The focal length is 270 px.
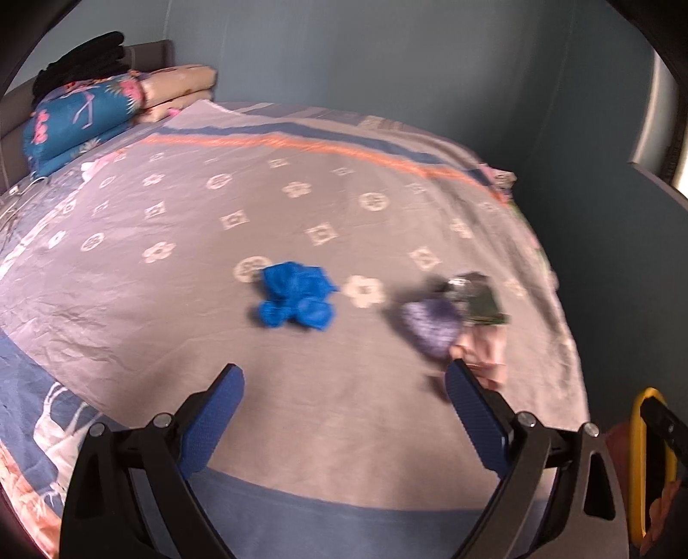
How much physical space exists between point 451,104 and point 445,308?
1435 millimetres

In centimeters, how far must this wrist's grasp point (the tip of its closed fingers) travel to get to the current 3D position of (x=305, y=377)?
10.6

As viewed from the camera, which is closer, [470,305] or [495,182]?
[470,305]

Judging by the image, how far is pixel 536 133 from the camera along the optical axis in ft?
3.300

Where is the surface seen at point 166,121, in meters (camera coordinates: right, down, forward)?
(-0.911, -0.879, 0.908)

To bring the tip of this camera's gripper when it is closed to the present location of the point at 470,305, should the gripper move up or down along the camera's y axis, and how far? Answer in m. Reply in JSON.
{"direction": "up", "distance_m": 0.022}

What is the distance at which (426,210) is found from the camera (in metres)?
0.429

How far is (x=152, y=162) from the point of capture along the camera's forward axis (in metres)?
0.440

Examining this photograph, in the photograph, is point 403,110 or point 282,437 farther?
point 403,110

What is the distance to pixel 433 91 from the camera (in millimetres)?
1083

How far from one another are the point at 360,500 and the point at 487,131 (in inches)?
65.42

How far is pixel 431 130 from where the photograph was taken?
1.252 meters

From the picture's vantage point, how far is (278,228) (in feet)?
1.179

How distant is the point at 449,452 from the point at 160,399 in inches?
10.19

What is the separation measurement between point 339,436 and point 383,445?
0.037 meters

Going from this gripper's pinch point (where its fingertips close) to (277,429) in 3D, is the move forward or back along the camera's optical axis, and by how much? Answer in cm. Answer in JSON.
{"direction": "forward", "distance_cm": 5.4}

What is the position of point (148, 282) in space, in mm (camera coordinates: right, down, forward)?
(-240, -12, 259)

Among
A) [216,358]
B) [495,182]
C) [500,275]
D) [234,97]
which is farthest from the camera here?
[234,97]

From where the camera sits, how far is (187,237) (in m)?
0.322

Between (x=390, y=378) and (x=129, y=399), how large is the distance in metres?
0.250

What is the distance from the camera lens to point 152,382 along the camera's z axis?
184 mm

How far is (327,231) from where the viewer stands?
0.368 meters

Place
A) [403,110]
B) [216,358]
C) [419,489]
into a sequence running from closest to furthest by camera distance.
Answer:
[419,489]
[216,358]
[403,110]

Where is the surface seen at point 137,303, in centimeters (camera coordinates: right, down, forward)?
(-23.8, 1.3, 23.6)

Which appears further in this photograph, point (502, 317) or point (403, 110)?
point (403, 110)

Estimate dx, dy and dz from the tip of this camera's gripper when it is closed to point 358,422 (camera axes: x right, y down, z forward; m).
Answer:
(0.013, 0.074, 0.070)

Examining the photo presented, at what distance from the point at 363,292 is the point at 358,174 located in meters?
0.293
